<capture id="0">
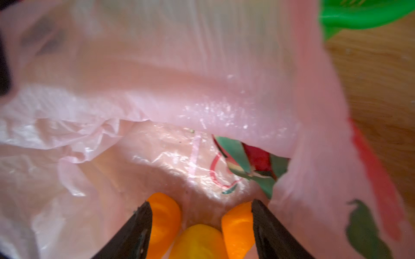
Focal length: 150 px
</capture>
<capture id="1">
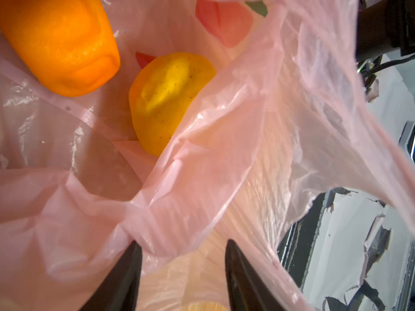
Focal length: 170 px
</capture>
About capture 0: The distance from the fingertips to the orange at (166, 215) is ten centimetres.
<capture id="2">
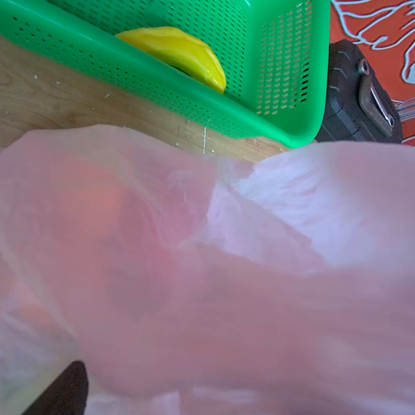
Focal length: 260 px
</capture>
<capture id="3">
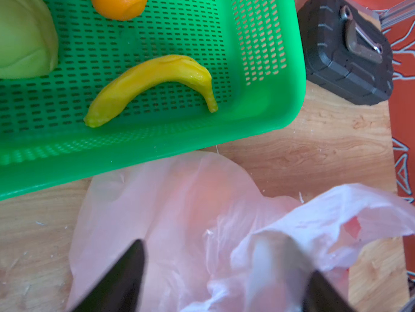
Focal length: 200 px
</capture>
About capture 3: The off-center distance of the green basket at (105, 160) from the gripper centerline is seven centimetres to the left.
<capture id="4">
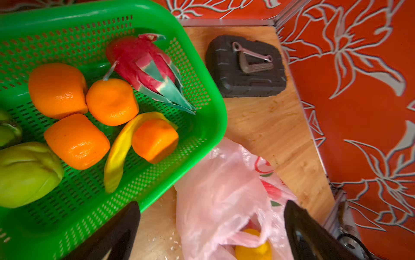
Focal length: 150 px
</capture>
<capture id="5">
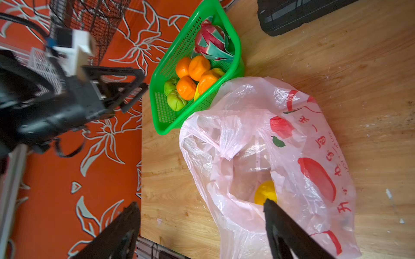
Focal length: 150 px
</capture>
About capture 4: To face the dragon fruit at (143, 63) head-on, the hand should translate ten centimetres to the left and seven centimetres up.
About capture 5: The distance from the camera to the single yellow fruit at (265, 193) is twenty-seven centimetres.
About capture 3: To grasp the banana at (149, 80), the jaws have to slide left.
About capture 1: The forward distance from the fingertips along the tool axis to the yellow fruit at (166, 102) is five centimetres.
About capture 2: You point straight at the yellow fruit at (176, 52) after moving zero centimetres to the left and twelve centimetres up.
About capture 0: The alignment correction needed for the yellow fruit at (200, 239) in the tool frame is zero centimetres to the left and eight centimetres down.
